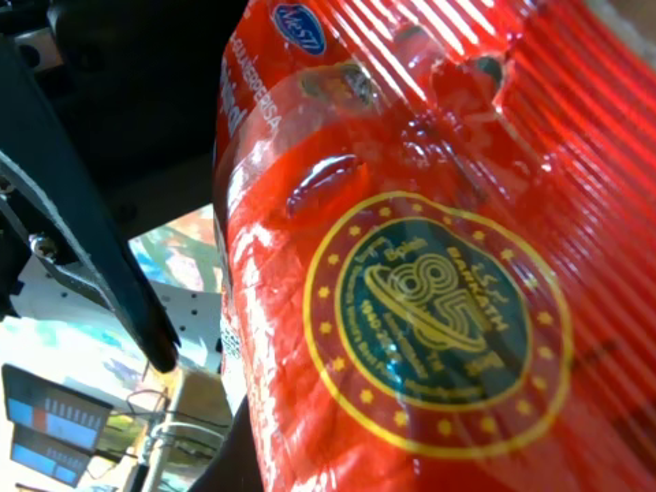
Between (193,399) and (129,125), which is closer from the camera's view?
(129,125)

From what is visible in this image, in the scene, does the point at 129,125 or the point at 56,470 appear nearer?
the point at 129,125

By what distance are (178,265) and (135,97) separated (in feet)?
3.769

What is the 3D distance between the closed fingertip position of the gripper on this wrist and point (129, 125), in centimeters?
8.9

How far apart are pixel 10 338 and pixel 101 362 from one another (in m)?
0.319

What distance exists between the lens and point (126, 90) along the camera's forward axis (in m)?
0.119

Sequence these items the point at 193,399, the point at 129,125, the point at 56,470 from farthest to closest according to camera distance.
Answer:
1. the point at 56,470
2. the point at 193,399
3. the point at 129,125

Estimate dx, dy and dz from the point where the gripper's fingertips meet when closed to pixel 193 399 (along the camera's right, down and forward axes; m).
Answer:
(-0.445, 0.482, 1.361)

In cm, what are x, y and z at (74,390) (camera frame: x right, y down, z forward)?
(-92.0, 52.4, 153.3)

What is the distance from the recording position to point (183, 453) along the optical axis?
1.414 meters

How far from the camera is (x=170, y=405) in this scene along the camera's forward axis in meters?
1.510

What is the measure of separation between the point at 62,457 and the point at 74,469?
7.7 centimetres

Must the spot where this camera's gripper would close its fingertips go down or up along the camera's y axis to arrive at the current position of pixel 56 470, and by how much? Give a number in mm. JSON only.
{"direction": "down", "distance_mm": 868}

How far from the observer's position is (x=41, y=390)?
4.864 feet

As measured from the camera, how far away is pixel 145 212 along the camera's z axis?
13.7 centimetres

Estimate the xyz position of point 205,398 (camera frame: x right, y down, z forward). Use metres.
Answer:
(-0.413, 0.513, 1.463)

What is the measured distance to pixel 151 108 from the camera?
0.124 metres

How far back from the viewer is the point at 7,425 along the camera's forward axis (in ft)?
5.286

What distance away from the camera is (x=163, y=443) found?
1411 mm

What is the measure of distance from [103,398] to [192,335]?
1.484 m

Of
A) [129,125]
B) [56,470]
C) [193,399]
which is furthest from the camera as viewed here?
[56,470]

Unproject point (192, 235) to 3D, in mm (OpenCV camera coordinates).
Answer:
(-365, -27, 1163)

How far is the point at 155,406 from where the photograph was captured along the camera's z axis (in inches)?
62.48

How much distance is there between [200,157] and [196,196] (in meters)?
0.015

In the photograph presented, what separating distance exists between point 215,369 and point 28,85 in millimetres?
346
